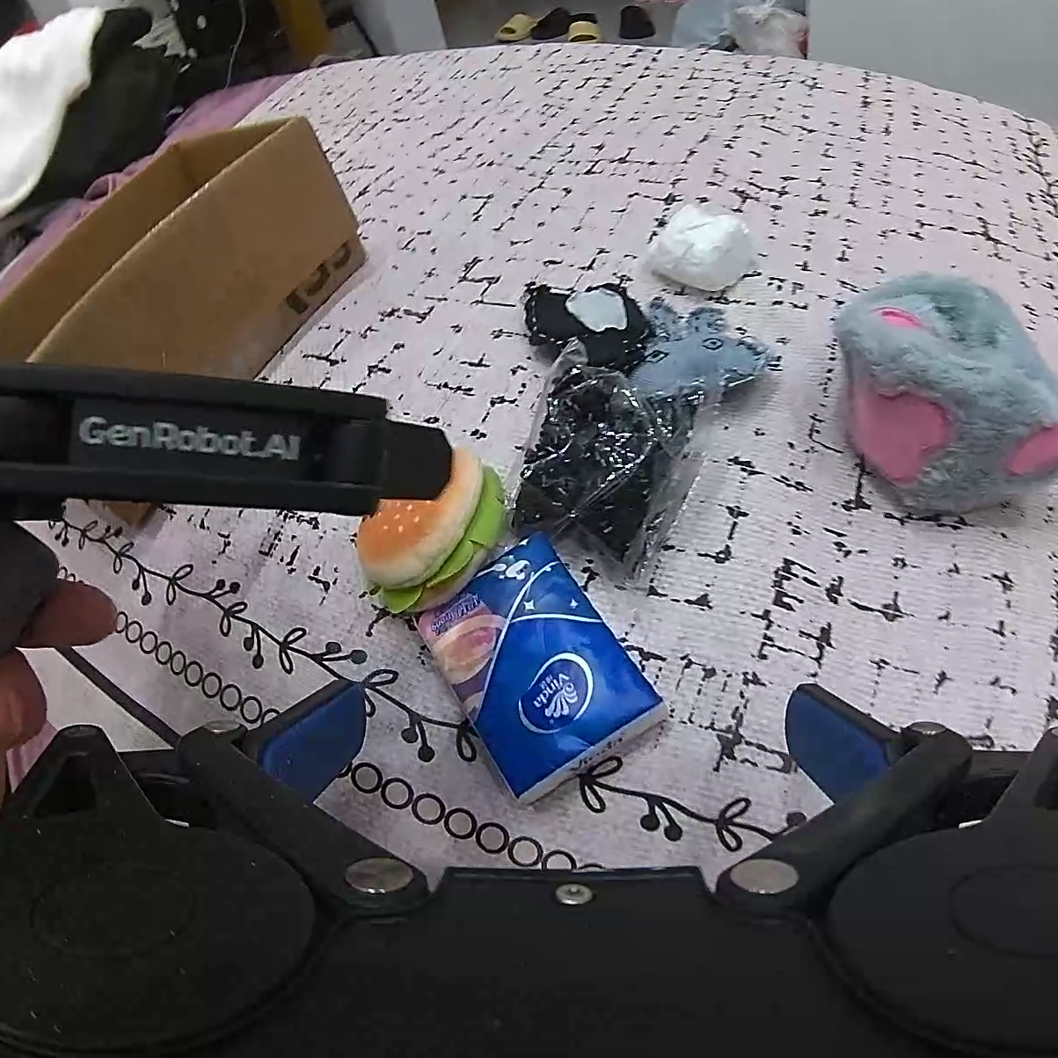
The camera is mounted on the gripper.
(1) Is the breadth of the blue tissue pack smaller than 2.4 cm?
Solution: no
